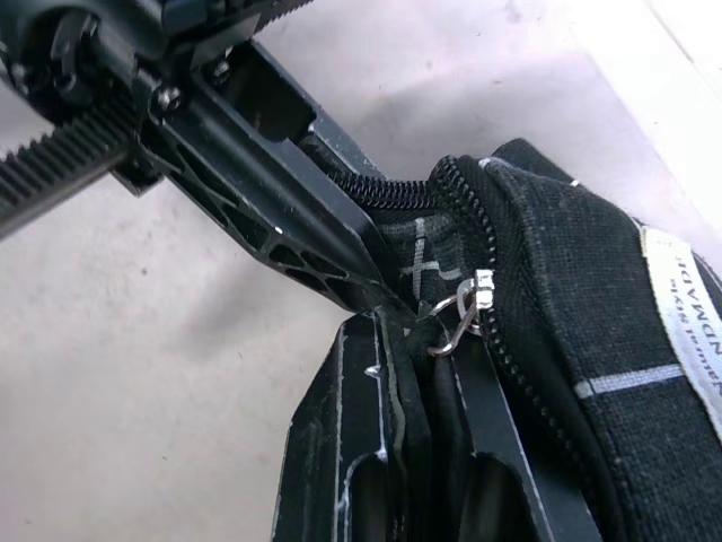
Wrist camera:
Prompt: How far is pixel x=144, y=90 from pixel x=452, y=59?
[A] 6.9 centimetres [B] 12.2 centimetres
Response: B

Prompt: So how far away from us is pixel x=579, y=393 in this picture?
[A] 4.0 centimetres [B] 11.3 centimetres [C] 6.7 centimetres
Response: C

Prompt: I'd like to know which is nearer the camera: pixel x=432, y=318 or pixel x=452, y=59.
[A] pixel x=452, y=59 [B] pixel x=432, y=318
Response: B

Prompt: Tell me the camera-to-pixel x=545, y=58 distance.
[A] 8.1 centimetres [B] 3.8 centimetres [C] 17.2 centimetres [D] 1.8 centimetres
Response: C

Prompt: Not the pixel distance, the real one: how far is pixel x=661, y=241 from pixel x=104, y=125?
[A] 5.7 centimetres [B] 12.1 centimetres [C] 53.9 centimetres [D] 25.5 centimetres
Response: B

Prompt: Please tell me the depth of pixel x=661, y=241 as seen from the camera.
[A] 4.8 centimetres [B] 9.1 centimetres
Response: B

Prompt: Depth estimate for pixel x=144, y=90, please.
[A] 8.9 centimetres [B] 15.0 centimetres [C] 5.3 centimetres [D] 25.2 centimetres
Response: A

